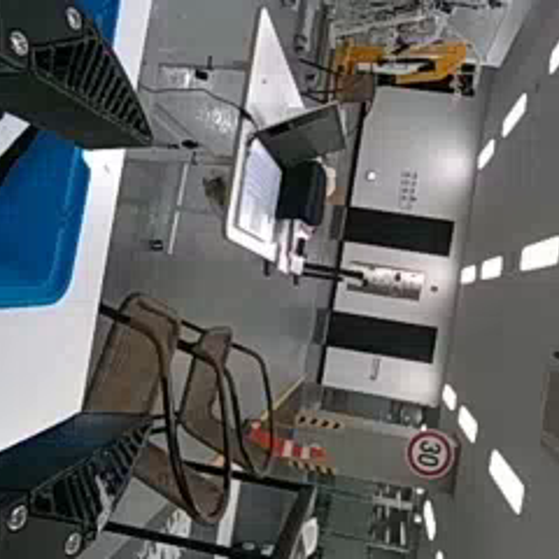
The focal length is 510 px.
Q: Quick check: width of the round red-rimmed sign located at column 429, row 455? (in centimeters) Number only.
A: 44.4
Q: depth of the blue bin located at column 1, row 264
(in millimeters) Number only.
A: 408
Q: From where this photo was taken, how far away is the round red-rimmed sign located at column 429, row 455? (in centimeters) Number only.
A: 483.0
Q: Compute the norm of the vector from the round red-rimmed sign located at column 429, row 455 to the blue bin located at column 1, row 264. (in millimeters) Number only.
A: 4890
